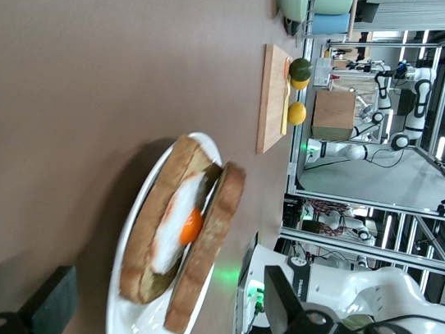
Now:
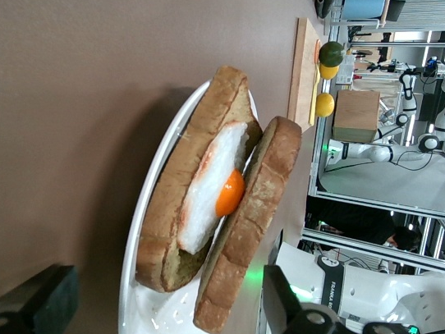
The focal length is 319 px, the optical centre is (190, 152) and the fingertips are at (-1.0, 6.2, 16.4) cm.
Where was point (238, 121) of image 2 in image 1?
[195, 173]
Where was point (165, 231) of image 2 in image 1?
[140, 261]
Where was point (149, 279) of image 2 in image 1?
[129, 296]
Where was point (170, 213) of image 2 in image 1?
[143, 248]
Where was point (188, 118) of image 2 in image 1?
[156, 176]
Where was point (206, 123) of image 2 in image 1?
[170, 179]
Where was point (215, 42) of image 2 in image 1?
[183, 94]
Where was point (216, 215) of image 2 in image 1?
[181, 244]
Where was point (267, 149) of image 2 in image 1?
[217, 194]
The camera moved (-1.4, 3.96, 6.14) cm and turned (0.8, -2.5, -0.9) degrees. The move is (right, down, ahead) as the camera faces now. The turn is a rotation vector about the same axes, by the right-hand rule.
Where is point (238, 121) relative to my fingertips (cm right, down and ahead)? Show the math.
Same point in image 1: (195, 173)
Lens distortion: small
Corrected for the turn = (195, 173) rotated by (-0.8, 2.5, 0.9) degrees = (209, 178)
Shift in y = 178 - 121 = 57 px
Pixels from centre = 178 - 152 = 26 px
Depth = (focal length * move down - pixels from centre * move ahead) / shift = (319 * 3.96 - 26 * 6.14) / 57 = (1263.24 - 159.64) / 57 = 1103.6 / 57 = 19.4 cm
Right of the camera = (x - centre x) * depth / focal length = (238 - 190) * 19.4 / 319 = 2.9 cm
Down from the camera = (y - centre y) * depth / focal length = (121 - 152) * 19.4 / 319 = -1.9 cm
From the fingertips = (right, down, depth) - fingertips = (2.9, -1.9, 19.4) - (-1.0, 6.2, 16.4) = (3.9, -8.1, 3.0) cm
Between the fingers? no
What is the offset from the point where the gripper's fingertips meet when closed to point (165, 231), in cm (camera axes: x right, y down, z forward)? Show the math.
Same point in image 1: (140, 261)
Lens distortion: small
Corrected for the turn = (140, 261) rotated by (-0.8, 2.5, 0.9) degrees = (152, 265)
Shift in y = 265 - 231 = 34 px
Pixels from centre = 265 - 152 = 113 px
Depth = (focal length * move down - pixels from centre * move ahead) / shift = (319 * 3.96 - 113 * 6.14) / 34 = (1263.24 - 693.82) / 34 = 569.42 / 34 = 16.7 cm
Right of the camera = (x - centre x) * depth / focal length = (165 - 190) * 16.7 / 319 = -1.3 cm
Down from the camera = (y - centre y) * depth / focal length = (231 - 152) * 16.7 / 319 = 4.1 cm
From the fingertips = (right, down, depth) - fingertips = (-1.3, 4.1, 16.7) - (-1.0, 6.2, 16.4) = (-0.3, -2.1, 0.3) cm
Between the fingers? no
